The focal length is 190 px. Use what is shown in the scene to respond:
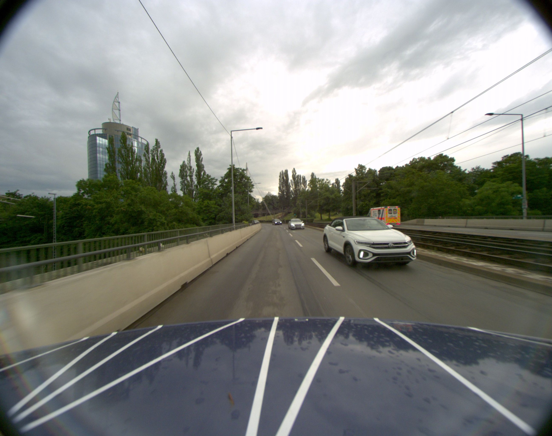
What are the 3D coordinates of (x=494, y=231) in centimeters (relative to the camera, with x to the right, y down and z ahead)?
(1865, 93, 1666)

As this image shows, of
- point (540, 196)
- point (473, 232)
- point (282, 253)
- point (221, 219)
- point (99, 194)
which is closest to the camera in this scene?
point (282, 253)

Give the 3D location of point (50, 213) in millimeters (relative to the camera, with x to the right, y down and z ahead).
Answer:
(-39107, -1119, 33393)

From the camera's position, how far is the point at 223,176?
56542mm

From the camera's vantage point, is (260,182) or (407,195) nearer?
(407,195)

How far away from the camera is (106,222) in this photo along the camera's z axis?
91.9 ft

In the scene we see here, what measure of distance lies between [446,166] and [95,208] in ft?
239

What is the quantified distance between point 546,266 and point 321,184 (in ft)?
230

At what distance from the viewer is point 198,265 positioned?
5.59 meters

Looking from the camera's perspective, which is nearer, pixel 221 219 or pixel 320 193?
pixel 221 219

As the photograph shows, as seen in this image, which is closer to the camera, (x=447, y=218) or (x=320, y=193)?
(x=447, y=218)

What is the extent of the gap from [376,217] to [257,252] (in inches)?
929

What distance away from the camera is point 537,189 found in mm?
26290

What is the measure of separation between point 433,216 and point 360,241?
104ft

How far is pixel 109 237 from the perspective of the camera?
24.7 metres

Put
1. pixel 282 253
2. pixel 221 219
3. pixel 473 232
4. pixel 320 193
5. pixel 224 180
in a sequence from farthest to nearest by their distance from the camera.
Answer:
pixel 320 193
pixel 224 180
pixel 221 219
pixel 473 232
pixel 282 253

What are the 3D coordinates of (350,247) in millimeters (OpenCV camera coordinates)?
(2471, 903, 6516)

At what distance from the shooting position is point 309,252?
9228 mm

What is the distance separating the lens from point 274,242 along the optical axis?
44.1 ft

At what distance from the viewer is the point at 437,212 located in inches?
1181

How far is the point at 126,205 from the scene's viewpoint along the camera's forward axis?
25712 mm

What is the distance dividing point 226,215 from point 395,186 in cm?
3713

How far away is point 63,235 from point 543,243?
50.9 m
